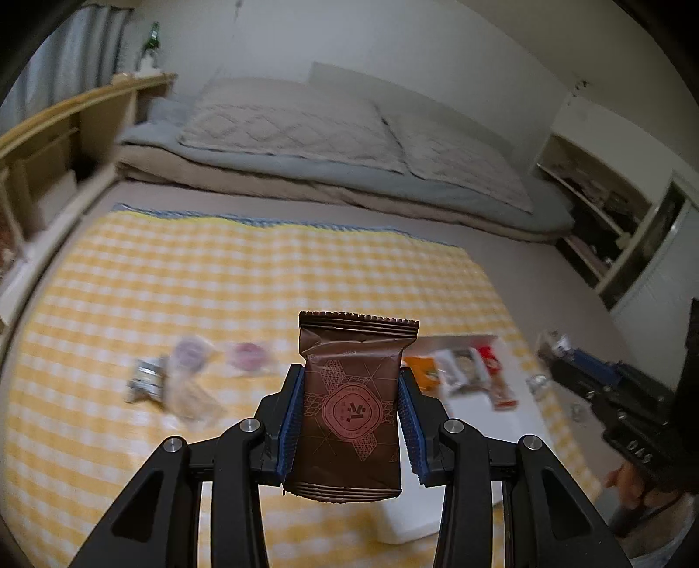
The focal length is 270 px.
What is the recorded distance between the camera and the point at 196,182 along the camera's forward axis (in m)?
0.633

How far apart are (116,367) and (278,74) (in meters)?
1.203

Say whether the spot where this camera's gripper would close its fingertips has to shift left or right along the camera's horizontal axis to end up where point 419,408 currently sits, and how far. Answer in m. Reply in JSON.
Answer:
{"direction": "right", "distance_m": 0.025}

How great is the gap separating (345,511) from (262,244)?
18.77 inches

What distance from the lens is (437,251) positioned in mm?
695

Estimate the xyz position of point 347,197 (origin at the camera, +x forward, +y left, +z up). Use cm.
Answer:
(76.4, -0.4, 28.0)

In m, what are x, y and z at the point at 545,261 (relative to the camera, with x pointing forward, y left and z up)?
(1.007, -0.908, 0.152)

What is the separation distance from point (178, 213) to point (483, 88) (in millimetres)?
1523

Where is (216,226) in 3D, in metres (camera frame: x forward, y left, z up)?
(0.520, 0.272, 0.143)

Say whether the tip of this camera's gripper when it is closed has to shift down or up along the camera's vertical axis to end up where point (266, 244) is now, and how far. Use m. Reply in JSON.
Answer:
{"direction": "up", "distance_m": 0.134}

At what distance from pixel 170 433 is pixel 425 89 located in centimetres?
151.0

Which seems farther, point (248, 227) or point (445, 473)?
point (248, 227)

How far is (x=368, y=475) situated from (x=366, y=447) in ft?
0.038

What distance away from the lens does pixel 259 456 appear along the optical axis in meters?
0.065

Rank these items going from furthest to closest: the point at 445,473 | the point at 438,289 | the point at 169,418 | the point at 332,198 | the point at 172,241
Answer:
the point at 332,198, the point at 438,289, the point at 172,241, the point at 169,418, the point at 445,473

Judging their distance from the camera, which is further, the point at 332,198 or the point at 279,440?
the point at 332,198

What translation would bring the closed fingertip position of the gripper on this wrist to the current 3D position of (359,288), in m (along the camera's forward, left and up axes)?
(0.385, -0.025, 0.046)

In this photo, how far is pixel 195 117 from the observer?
24.65 inches

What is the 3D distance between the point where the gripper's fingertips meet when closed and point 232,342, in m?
0.282

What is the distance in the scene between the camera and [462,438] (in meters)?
0.066

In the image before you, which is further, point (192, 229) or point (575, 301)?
point (575, 301)

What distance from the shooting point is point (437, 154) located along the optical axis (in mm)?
892

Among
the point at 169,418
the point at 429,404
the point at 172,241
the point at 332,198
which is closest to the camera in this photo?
the point at 429,404

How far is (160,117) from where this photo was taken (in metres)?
0.604

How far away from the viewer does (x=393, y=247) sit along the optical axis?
64.2cm

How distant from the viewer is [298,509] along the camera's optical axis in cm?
22.7

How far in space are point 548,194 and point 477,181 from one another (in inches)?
29.20
